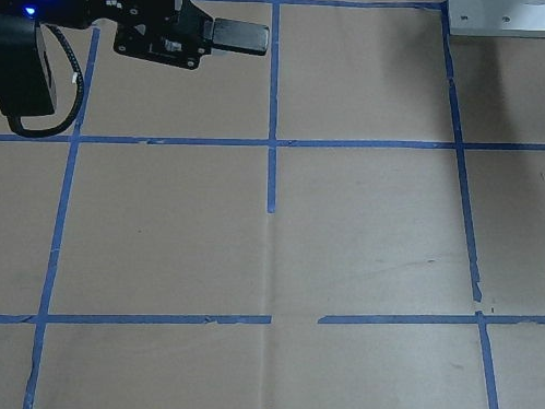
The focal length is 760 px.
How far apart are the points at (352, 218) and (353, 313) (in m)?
0.122
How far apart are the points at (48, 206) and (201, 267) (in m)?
0.205
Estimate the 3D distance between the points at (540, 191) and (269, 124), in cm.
35.4
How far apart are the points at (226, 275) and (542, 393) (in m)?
0.373
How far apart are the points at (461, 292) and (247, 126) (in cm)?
34.6
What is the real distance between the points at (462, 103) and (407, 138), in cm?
9.8
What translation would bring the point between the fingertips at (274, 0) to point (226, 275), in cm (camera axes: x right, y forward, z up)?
-8.3, 38.0, -21.2
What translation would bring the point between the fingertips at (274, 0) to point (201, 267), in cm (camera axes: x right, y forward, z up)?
-11.2, 38.1, -20.4
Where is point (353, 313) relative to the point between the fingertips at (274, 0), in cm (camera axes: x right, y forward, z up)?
6.2, 36.8, -25.4
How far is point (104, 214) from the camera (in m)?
0.907
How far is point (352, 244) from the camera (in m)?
0.903
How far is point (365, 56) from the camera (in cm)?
104.1
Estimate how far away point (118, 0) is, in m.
0.484
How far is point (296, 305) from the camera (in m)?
0.861
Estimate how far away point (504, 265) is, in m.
0.901
